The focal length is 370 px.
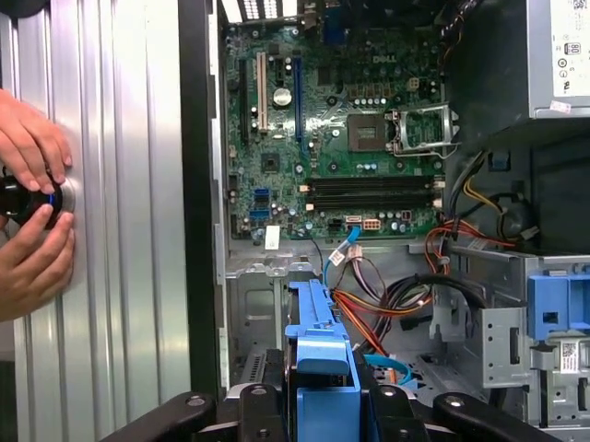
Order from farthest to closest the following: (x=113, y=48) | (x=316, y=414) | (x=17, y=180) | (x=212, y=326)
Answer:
(x=113, y=48)
(x=17, y=180)
(x=212, y=326)
(x=316, y=414)

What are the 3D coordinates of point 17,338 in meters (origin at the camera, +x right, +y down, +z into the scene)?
(-0.335, 0.136, 0.435)

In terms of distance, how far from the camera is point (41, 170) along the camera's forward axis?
0.385m

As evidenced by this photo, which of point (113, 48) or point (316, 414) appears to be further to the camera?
point (113, 48)

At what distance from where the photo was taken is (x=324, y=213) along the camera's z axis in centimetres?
41.4

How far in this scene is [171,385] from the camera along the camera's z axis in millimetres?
440

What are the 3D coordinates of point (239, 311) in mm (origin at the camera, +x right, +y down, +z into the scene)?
(-66, 102, 432)

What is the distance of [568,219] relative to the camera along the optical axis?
363 millimetres

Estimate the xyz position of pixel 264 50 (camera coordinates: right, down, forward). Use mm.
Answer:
(-35, -199, 411)

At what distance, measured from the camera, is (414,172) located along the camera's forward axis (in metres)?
0.413

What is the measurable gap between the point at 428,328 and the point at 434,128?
233 millimetres

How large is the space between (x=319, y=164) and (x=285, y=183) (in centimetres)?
4.4

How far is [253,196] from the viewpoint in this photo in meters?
0.411

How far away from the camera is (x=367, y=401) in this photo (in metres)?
0.113

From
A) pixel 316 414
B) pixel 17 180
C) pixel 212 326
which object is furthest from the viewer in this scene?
pixel 17 180

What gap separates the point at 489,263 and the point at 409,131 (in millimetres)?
173

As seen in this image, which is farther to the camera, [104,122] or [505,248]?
[104,122]

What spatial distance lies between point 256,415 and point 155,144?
401mm

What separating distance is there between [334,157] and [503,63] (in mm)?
181

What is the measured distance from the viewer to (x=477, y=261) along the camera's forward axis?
1.120 ft

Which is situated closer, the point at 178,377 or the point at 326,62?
the point at 326,62

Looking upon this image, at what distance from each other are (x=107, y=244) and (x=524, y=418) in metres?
0.453

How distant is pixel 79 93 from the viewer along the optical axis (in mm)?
432
